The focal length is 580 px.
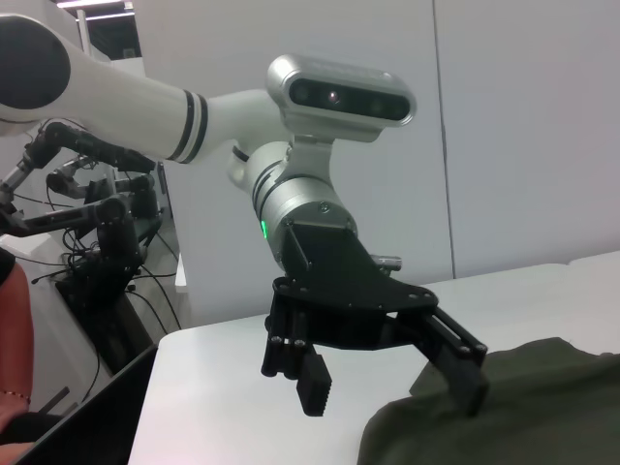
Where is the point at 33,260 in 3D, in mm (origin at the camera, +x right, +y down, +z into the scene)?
(-785, 70, 1649)

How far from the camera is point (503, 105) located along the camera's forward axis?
2.813 feet

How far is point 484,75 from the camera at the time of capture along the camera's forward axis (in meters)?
0.843

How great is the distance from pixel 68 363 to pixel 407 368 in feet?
4.523

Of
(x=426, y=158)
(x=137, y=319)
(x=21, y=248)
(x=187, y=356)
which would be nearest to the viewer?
(x=187, y=356)

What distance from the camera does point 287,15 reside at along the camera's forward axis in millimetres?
792

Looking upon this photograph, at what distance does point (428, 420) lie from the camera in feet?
1.671

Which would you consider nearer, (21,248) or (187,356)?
(187,356)

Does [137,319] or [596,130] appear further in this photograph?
[137,319]

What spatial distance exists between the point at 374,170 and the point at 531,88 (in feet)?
0.831

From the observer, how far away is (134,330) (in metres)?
1.848

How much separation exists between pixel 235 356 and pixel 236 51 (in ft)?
1.323

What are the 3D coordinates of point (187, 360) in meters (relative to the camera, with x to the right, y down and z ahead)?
(-0.158, 0.156, 0.730)

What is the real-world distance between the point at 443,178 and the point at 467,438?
47.3 cm

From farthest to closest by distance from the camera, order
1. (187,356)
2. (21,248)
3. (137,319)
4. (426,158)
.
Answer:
(137,319) > (21,248) > (426,158) > (187,356)

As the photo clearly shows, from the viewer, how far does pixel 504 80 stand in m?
0.849

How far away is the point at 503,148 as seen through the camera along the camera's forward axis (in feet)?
2.868

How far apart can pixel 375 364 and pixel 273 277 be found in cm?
27.7

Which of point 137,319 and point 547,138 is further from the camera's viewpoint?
point 137,319

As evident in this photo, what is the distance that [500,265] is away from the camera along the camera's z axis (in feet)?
3.012

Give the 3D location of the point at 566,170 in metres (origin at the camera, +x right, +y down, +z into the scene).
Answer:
(0.378, -0.097, 0.893)

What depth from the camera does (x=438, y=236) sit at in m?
0.898

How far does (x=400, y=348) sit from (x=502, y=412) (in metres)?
0.186
